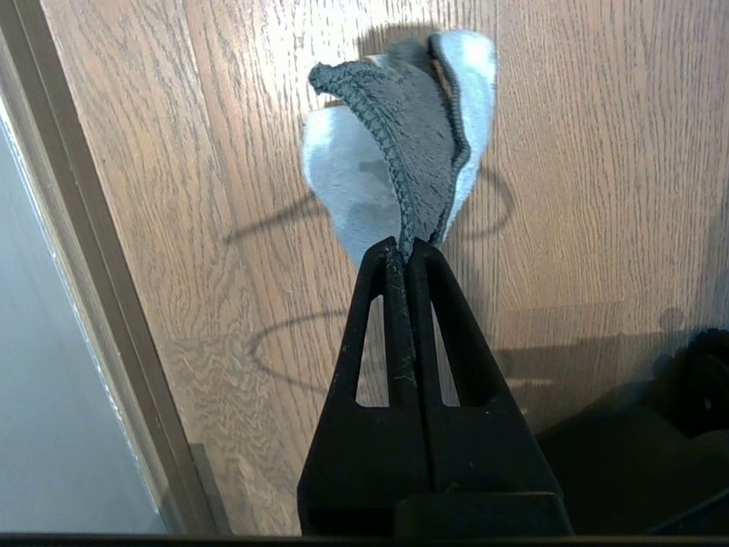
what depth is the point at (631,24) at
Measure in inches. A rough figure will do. Close to 16 inches.
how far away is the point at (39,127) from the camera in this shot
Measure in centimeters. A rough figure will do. Estimated at 39 centimeters.
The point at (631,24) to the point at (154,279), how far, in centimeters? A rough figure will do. roughly 49 centimeters
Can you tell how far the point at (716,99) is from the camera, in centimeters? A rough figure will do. Close to 43 centimeters.
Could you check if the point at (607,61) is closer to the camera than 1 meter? yep
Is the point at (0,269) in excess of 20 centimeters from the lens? yep
